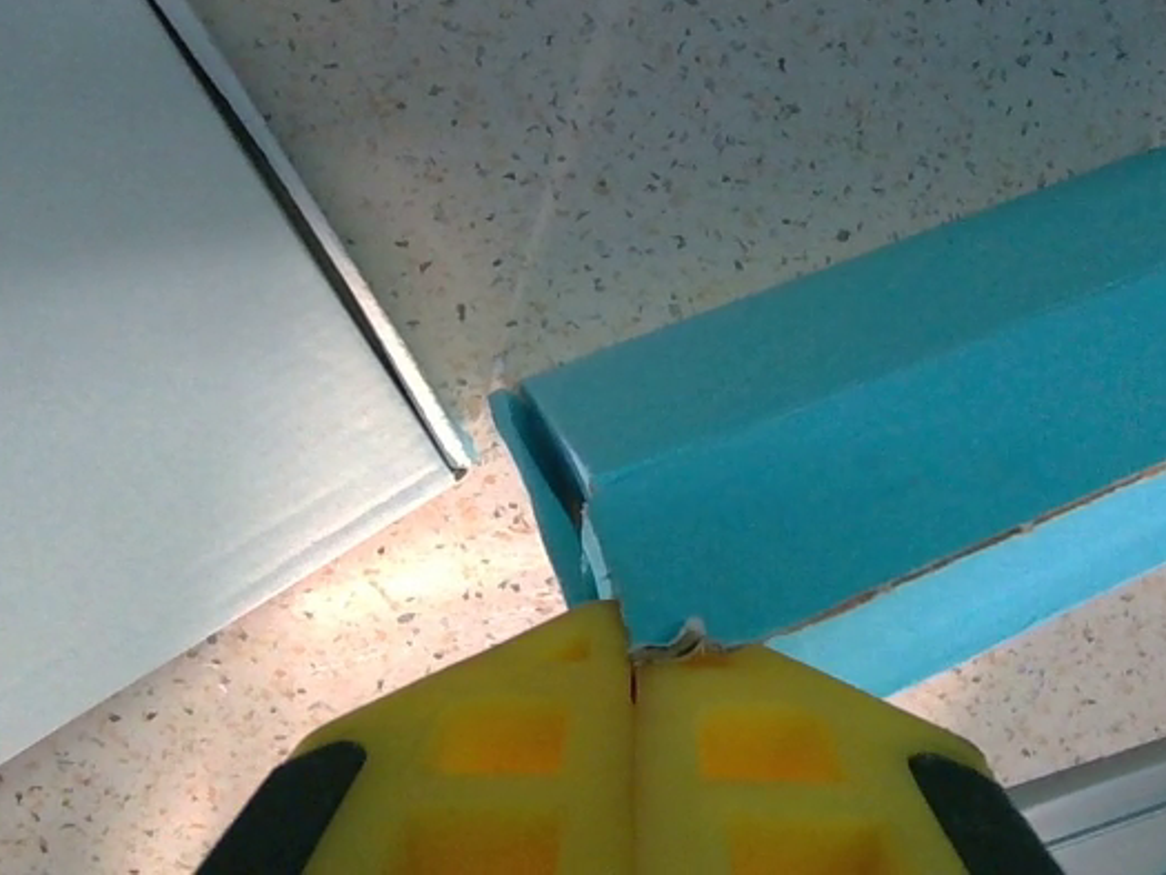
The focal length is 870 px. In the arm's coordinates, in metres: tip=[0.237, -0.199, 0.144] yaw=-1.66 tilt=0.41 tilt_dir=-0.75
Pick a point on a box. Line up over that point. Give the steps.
Box: pixel (172, 407)
Where the gripper would land: (502, 397)
Error right in the image ≈ -0.071 m
Error up in the image ≈ 0.008 m
Image right, in the arm's axes = (cos(yaw), sin(yaw)) = (cos(-1.66), sin(-1.66)) = (-0.089, -0.996)
Image up, in the arm's axes = (-sin(yaw), cos(yaw)) = (0.996, -0.089)
Move = error right * image right + error up * image up = -0.071 * (-0.089, -0.996) + 0.008 * (0.996, -0.089) = (0.014, 0.070) m
Goal = tip + move = (0.237, -0.199) + (0.014, 0.070) = (0.251, -0.129) m
Distance to move = sqrt(0.014^2 + 0.070^2) = 0.071 m
Already lined up (within 0.02 m)? 0.071 >= 0.02, so no
